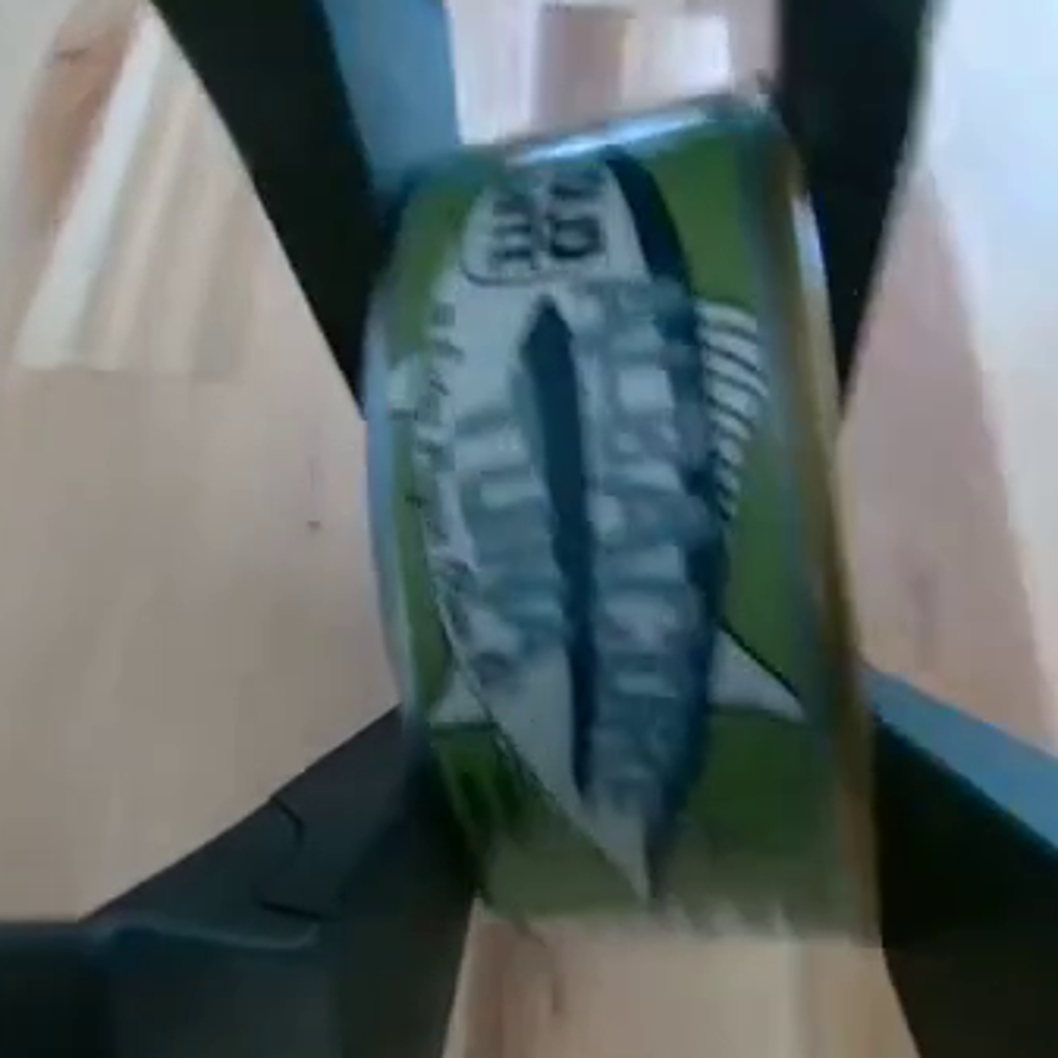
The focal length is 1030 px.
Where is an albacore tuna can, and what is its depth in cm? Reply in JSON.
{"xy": [601, 359], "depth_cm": 7.0}
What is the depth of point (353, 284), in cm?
8.7
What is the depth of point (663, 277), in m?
0.069
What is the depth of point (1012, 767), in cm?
8.0
